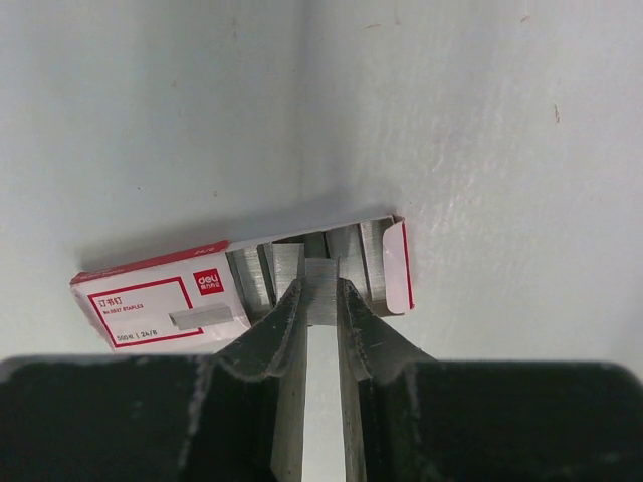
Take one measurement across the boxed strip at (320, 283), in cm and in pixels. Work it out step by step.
Physical span ≈ 2.6 cm
Edges: (320, 258), (320, 324)
Apparent span = 324 - 258 = 66 px
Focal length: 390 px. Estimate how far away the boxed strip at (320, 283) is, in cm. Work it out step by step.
Depth = focal length × physical span / apparent span = 390 × 2.6 / 66 = 15.4 cm
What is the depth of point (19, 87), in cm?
14.1
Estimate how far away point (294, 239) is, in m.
0.153
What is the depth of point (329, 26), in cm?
12.9
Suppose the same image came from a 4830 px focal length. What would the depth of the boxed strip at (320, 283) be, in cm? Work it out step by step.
Depth = focal length × physical span / apparent span = 4830 × 2.6 / 66 = 190.3 cm
